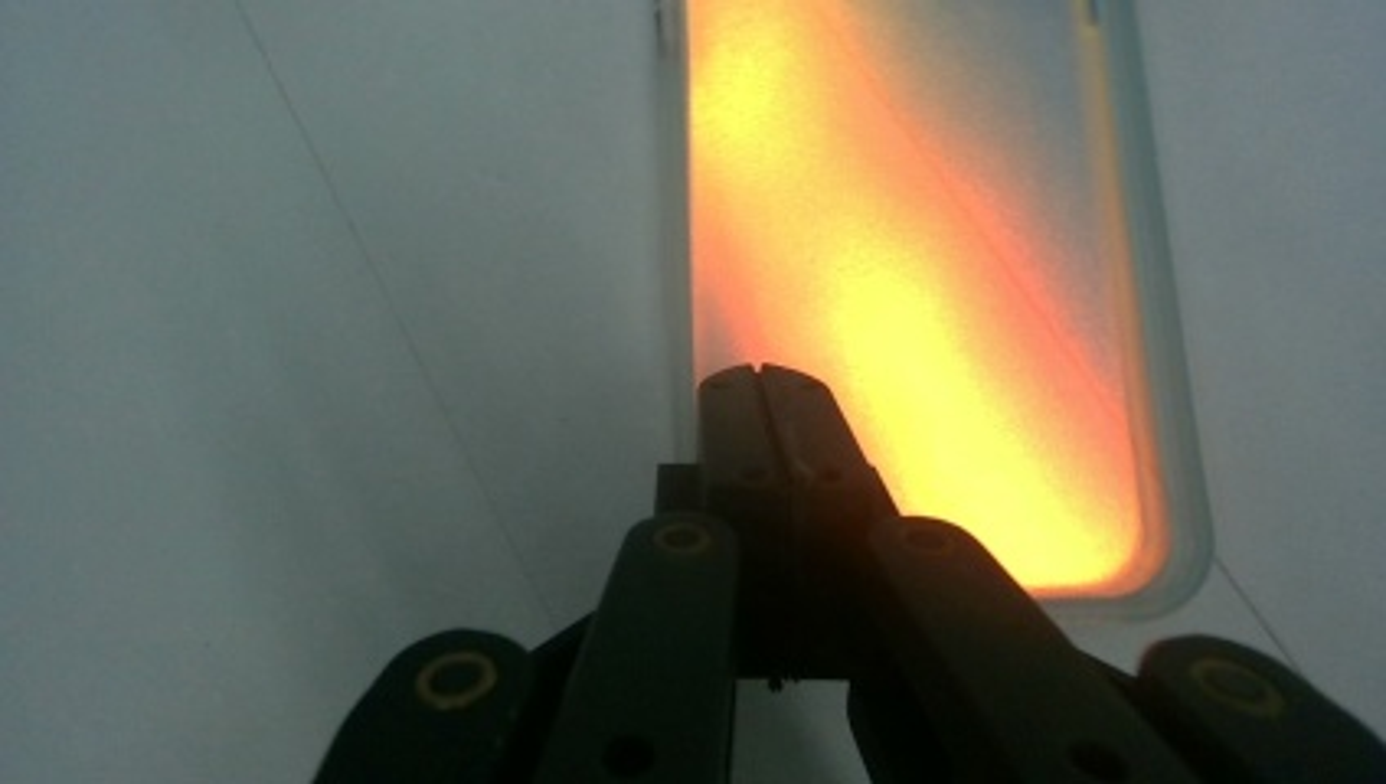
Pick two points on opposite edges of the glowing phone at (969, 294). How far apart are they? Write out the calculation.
Real span ≈ 7.0 cm
Endpoints: (693, 306), (1131, 288)
Span in pixels = sqrt((1131 - 693)^2 + (306 - 288)^2) = 438 px
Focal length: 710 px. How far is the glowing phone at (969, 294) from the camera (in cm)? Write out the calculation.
Depth = focal length * real span / span in pixels = 710 * 7.0 / 438 = 11.3 cm
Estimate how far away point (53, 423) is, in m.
0.133
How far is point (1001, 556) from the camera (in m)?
0.109
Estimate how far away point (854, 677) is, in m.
0.075
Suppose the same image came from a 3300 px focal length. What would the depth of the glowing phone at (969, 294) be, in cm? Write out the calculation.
Depth = focal length * real span / span in pixels = 3300 * 7.0 / 438 = 52.7 cm
